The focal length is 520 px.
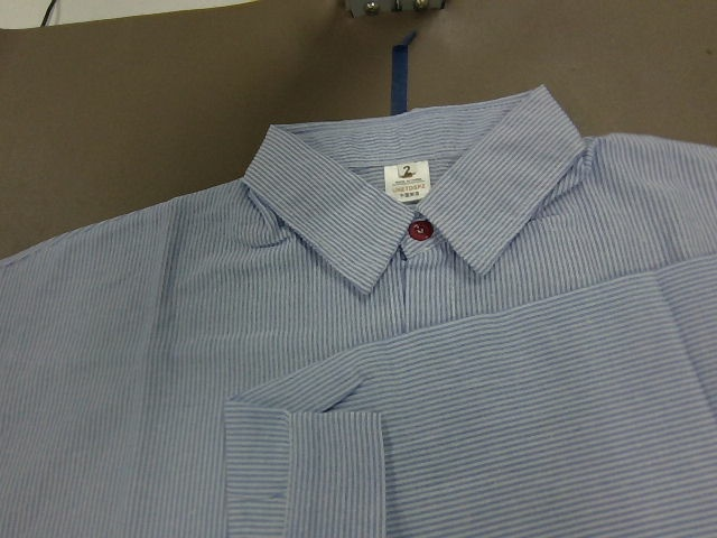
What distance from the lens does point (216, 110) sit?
0.34 m

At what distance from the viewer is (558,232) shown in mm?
272

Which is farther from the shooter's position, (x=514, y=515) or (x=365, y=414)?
(x=365, y=414)

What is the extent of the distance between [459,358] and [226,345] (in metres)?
0.12

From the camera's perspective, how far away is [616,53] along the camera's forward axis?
316mm

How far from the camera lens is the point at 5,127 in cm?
36.0

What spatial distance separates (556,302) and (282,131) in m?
0.18

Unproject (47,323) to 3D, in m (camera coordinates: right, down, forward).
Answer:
(-0.176, 0.031, 0.291)

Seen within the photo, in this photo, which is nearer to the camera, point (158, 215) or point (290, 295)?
point (290, 295)

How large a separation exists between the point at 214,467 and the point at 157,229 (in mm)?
141

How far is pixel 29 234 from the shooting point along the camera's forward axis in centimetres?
31.9

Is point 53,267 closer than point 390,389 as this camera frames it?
No

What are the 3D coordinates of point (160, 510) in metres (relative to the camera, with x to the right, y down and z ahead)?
(-0.093, 0.114, 0.242)

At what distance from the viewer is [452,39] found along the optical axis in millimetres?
337

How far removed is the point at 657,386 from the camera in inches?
9.23

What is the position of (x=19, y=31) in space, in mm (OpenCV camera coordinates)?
(-265, -183, 400)

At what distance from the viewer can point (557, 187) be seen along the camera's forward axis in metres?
0.28

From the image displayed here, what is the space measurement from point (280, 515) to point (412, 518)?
0.06 meters

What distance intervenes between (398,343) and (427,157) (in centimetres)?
11.2

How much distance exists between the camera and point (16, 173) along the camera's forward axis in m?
0.34

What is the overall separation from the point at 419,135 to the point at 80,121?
9.12 inches

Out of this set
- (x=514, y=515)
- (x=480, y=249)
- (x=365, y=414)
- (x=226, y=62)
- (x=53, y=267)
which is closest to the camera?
(x=514, y=515)

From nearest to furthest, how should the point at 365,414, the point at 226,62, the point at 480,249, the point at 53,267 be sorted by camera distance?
the point at 365,414
the point at 480,249
the point at 53,267
the point at 226,62
